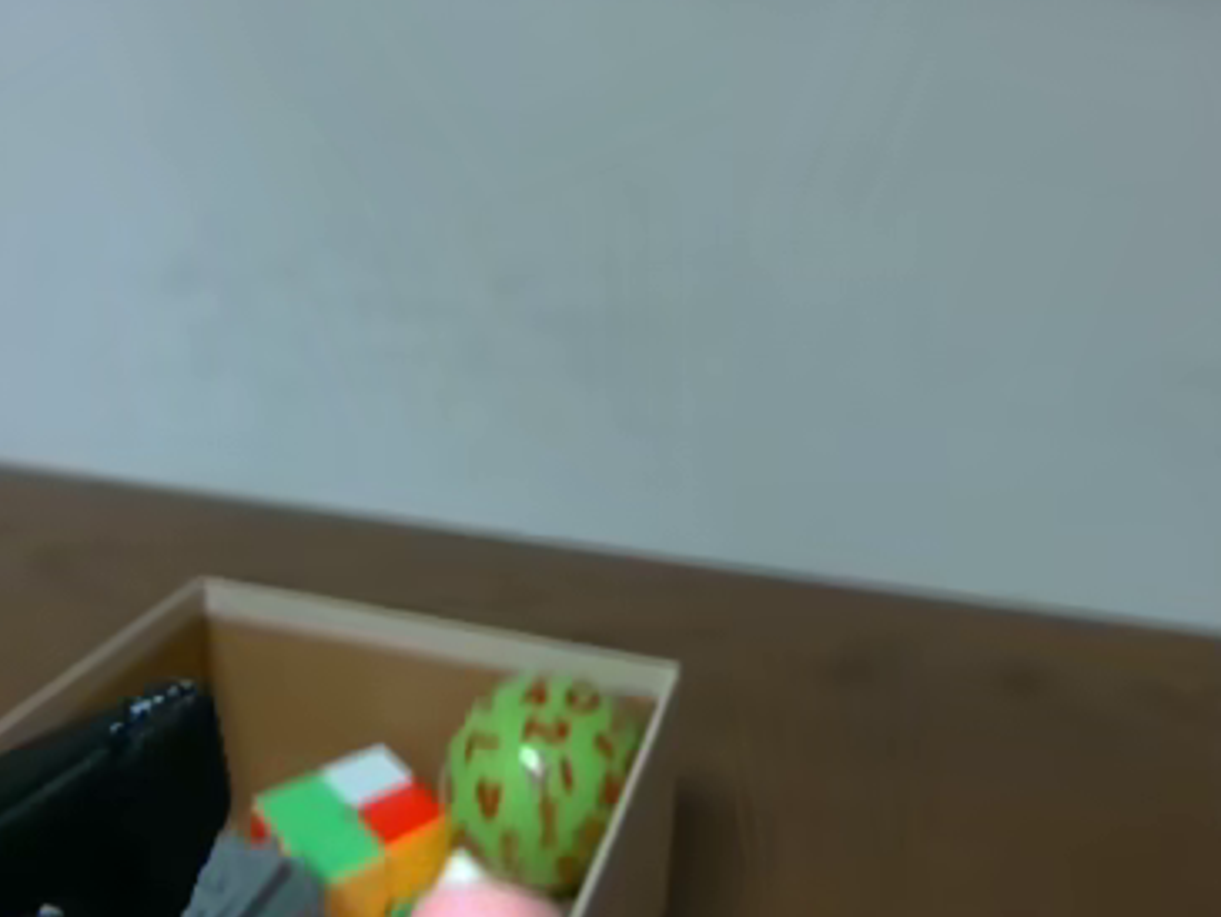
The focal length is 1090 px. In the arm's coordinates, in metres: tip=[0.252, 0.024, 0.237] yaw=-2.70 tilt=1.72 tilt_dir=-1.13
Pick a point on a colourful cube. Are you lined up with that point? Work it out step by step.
Colourful cube: at (349, 818)
Spot straight below the gripper: below the picture
Error right in the picture ~ -0.120 m
Error up in the picture ~ 0.221 m
Picture right, in the arm's axes = (cos(yaw), sin(yaw)) = (cos(-2.70), sin(-2.70)) = (-0.904, -0.427)
Picture up, in the arm's axes = (-sin(yaw), cos(yaw)) = (0.427, -0.904)
Move = error right * picture right + error up * picture up = -0.120 * (-0.904, -0.427) + 0.221 * (0.427, -0.904) = (0.203, -0.149) m
Goal = tip + move = (0.252, 0.024) + (0.203, -0.149) = (0.455, -0.125) m
Length of the move = sqrt(0.203**2 + (-0.149)**2) = 0.252 m
Lined up (within 0.02 m)? 0.252 >= 0.02, so no
